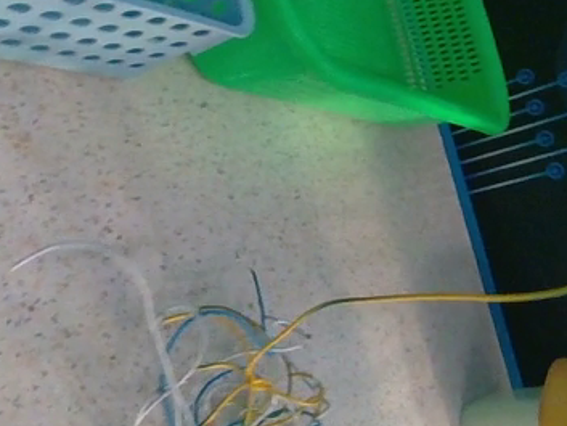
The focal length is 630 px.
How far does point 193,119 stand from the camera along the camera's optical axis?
1.249 ft

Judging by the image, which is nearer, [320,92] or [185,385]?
[185,385]

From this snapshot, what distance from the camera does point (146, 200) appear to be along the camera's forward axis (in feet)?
1.097

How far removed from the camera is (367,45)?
1.977ft

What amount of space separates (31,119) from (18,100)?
11mm

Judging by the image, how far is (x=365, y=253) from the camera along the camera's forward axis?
51.2cm

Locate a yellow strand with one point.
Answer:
(429, 299)

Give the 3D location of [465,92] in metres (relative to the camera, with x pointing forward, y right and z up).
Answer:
(0.605, 0.171, 0.115)

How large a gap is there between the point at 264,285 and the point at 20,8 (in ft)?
0.749

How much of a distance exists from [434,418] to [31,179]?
0.392 m

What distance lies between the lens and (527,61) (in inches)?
28.39

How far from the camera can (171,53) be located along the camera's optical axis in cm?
31.2

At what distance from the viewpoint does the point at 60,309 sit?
0.907 feet

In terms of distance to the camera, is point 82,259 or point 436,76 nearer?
point 82,259

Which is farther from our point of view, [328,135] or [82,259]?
[328,135]

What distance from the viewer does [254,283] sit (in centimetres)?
39.1

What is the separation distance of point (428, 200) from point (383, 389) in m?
0.225

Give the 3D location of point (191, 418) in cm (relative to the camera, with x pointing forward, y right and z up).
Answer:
(32.4, -4.7, -10.4)
